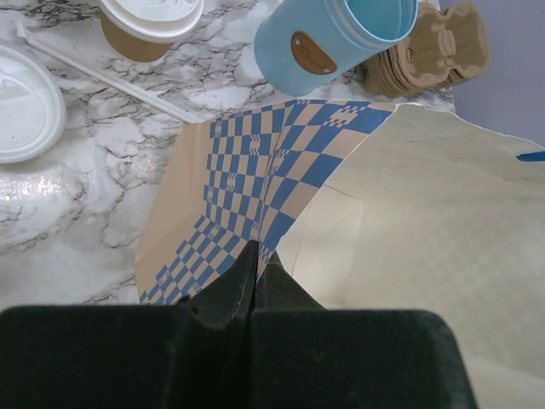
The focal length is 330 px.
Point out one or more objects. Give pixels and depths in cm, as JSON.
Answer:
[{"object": "straw", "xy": [111, 81], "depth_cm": 33.1}, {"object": "loose white lid", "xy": [25, 102], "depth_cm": 26.6}]

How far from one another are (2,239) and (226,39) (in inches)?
12.13

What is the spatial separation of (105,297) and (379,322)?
0.349 metres

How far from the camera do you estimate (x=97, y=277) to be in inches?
12.66

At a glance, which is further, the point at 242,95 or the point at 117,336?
the point at 242,95

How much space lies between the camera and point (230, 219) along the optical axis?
0.636 ft

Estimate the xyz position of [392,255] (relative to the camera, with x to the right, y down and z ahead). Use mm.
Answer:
(143, 56, 403)

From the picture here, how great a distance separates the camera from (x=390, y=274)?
0.399 m

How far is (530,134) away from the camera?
54.8cm

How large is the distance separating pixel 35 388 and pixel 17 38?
1.239ft

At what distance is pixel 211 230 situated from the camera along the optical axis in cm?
21.2

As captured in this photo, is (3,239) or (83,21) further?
(83,21)

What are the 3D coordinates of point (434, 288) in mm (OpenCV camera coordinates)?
(166, 83, 344)

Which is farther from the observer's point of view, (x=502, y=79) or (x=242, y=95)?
(x=502, y=79)

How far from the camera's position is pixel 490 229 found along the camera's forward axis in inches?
12.42

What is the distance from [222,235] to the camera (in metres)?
0.196

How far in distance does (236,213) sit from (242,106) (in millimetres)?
247

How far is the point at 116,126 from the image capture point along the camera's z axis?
33.3 centimetres
